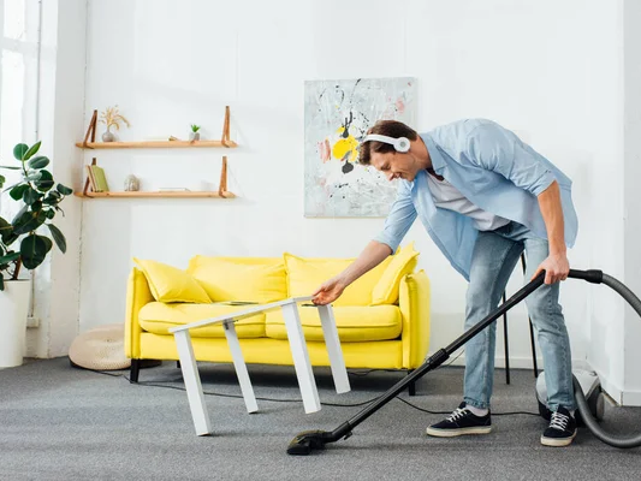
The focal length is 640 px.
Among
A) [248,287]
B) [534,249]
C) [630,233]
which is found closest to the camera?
[534,249]

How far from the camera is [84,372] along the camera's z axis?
3574 mm

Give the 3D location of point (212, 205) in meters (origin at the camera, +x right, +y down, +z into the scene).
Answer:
(-0.71, -0.23, 4.19)

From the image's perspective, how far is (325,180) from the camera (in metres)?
4.04

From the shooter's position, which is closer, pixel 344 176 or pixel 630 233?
pixel 630 233

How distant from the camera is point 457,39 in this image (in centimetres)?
396

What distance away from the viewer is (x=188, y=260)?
4.21 meters

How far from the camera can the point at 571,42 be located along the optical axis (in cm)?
383

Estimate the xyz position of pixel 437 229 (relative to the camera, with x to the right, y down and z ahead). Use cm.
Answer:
(40, -4, 220)

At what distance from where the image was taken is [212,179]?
421cm

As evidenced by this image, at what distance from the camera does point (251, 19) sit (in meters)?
4.21

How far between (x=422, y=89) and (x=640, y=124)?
5.13 feet

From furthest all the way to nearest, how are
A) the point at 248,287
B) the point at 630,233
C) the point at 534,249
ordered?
the point at 248,287 → the point at 630,233 → the point at 534,249

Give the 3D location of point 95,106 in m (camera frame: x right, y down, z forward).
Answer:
(-1.53, -0.91, 4.38)

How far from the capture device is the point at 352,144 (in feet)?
13.2

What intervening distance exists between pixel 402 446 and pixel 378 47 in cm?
275

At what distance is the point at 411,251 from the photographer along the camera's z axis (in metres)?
3.22

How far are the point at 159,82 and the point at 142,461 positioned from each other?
3.03 meters

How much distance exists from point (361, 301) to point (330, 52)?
1675 mm

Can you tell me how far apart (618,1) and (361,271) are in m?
1.70

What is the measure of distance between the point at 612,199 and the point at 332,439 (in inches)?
68.7

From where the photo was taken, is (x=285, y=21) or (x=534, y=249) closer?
(x=534, y=249)
